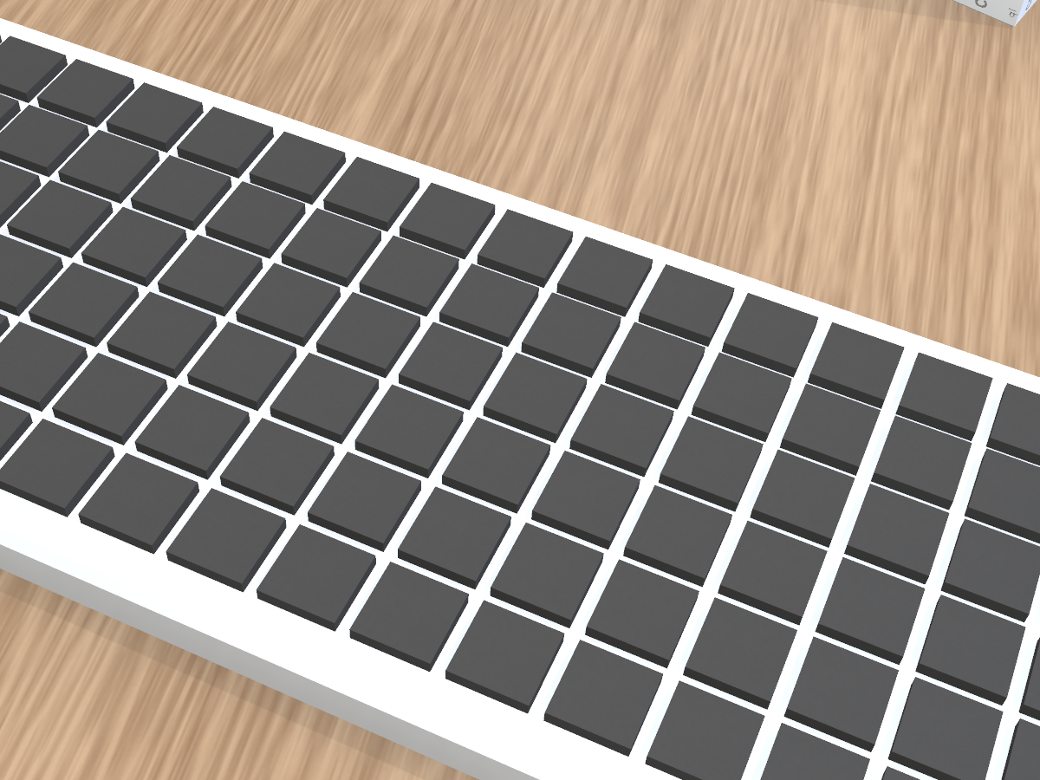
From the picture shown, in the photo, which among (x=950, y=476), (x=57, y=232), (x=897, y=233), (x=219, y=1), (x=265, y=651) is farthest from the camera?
(x=219, y=1)

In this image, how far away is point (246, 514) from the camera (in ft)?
0.947

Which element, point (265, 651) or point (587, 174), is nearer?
point (265, 651)

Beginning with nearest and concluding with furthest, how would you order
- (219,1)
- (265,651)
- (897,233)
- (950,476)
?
1. (265,651)
2. (950,476)
3. (897,233)
4. (219,1)

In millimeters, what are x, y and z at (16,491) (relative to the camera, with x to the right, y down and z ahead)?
(-95, 19, 291)

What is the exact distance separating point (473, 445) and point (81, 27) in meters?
0.182

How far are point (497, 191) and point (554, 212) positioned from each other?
0.015 metres

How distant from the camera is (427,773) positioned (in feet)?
0.904

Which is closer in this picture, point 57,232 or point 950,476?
point 950,476

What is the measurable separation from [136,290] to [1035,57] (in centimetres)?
24.9

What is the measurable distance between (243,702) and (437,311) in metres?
0.093

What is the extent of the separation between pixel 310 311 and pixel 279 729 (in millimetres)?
89

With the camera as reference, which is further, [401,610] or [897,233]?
[897,233]

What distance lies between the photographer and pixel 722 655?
0.275m

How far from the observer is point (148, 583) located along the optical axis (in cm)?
28.1

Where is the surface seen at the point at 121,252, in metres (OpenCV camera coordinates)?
(-0.086, -0.029, 0.330)

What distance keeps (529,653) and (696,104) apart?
0.179 meters

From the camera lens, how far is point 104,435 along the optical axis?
301 mm

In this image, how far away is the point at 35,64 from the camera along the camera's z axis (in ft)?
1.206

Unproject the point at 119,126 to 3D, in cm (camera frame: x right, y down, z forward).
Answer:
(-9.3, -6.1, 35.5)

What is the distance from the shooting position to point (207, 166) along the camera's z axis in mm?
352

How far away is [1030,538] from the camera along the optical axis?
0.976 ft

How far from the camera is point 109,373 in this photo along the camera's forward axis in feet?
1.012
